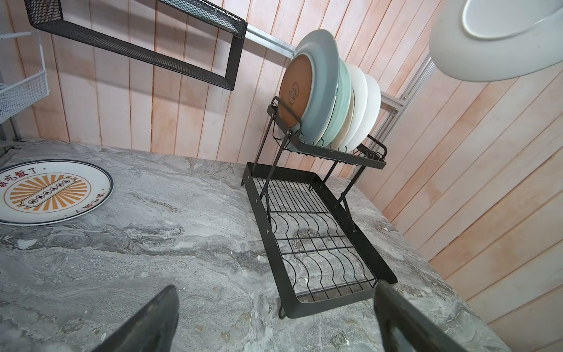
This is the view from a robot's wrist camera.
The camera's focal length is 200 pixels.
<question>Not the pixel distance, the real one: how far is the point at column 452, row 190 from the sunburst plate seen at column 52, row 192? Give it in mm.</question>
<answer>1107 millimetres</answer>
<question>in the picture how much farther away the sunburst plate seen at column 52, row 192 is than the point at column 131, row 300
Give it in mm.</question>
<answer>Approximately 79 millimetres.</answer>
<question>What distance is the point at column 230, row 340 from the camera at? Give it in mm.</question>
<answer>The camera is 309 millimetres from the point at column 230, row 340.</answer>
